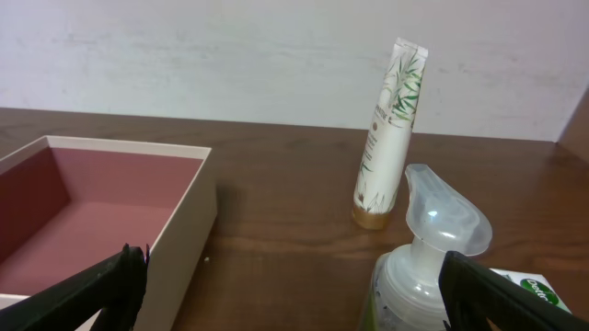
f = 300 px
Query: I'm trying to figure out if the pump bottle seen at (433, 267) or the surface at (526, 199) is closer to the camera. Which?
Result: the pump bottle seen at (433, 267)
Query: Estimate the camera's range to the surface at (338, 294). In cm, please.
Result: Roughly 28.1 cm from the viewpoint.
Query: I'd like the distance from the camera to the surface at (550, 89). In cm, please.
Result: Its depth is about 56.2 cm.
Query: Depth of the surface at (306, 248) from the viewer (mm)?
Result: About 329 mm from the camera.
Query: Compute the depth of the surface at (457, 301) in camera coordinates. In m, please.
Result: It's about 0.084 m away.
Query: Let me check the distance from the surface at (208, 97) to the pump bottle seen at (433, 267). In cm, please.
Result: About 54.8 cm.
